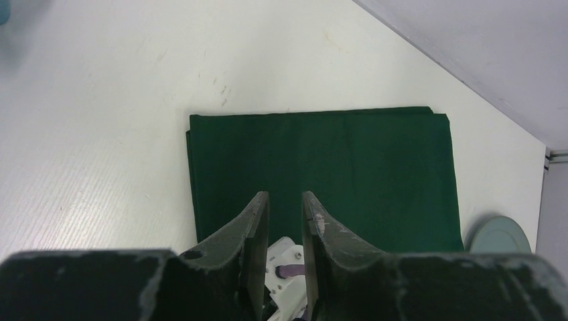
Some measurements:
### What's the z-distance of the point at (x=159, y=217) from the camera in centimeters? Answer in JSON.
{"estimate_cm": 32.3}

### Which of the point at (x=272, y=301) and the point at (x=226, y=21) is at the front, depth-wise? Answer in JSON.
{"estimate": "point at (x=272, y=301)"}

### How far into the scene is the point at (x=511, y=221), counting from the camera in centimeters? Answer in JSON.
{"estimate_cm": 60.4}

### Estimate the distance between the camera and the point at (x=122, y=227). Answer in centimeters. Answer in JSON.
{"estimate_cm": 30.7}

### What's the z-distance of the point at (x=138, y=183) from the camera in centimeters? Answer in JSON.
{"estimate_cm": 31.7}

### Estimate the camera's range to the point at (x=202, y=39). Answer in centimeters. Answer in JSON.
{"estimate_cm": 36.0}

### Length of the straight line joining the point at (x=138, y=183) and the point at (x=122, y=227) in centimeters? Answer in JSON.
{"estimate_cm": 4.9}

